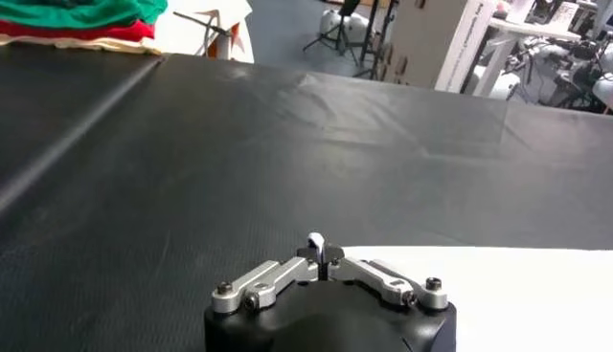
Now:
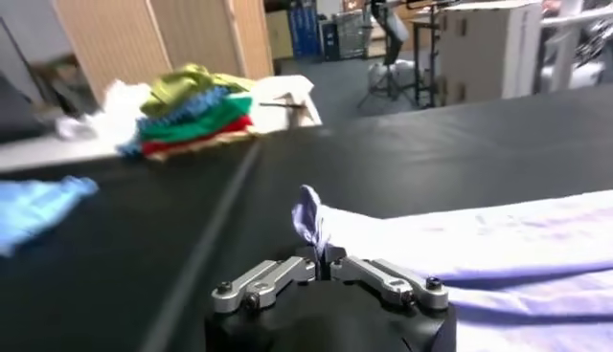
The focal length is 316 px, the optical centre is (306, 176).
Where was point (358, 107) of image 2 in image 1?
[303, 51]
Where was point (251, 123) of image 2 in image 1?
[151, 35]
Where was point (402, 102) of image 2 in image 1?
[347, 60]
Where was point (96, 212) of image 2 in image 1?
out of view
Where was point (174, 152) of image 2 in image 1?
[29, 42]
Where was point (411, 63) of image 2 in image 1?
[365, 21]
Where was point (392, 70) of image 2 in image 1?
[345, 22]
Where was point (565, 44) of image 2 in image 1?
[502, 49]
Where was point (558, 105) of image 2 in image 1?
[485, 113]
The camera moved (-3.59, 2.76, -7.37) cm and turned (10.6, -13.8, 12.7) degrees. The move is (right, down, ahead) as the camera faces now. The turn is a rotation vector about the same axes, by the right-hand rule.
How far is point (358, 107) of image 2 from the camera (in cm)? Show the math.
In image 1: (303, 51)
Lens distortion: small
Corrected for the turn = (303, 51) rotated by (-10.6, 13.8, -12.7) degrees = (358, 108)
Disparity in y = 108 − 107 = 1 px, too small to triangulate
Depth ≈ 323.6 cm
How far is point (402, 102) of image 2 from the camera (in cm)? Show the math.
In image 1: (347, 60)
Lens distortion: small
Corrected for the turn = (347, 60) rotated by (-10.6, 13.8, -12.7) degrees = (403, 104)
Disparity in y = 104 − 102 = 2 px, too small to triangulate
Depth ≈ 312.9 cm
